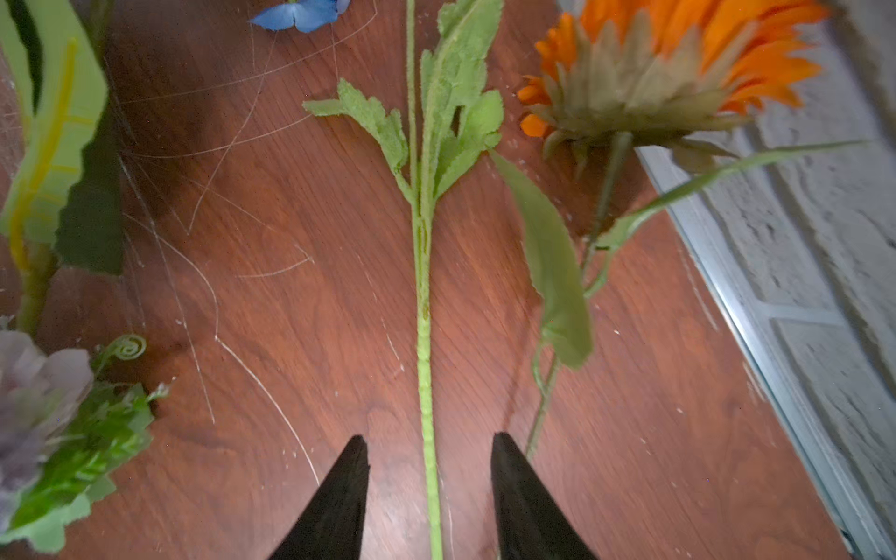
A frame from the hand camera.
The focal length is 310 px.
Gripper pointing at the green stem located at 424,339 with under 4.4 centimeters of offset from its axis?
yep
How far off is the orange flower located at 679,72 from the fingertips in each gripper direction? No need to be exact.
9 centimeters to the right, then 10 centimeters up, then 7 centimeters forward
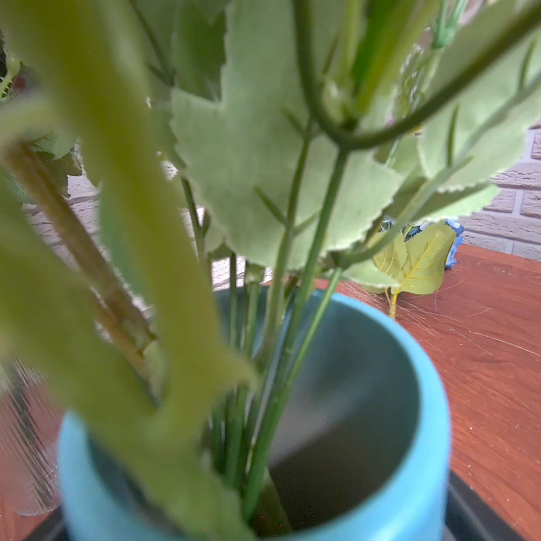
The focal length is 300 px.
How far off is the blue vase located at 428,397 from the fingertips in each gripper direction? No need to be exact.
4 centimeters to the right, then 3 centimeters up, then 1 centimeter back
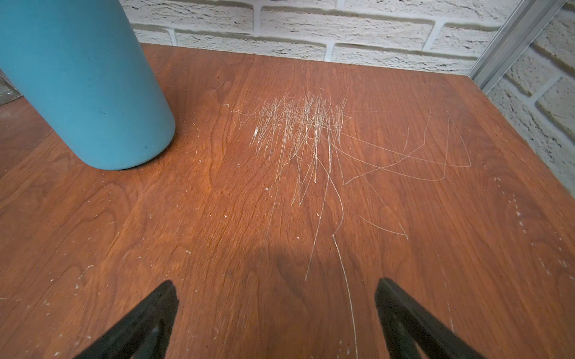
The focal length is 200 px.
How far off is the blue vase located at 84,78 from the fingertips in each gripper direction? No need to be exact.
15 centimeters to the left, then 8 centimeters up, then 10 centimeters forward
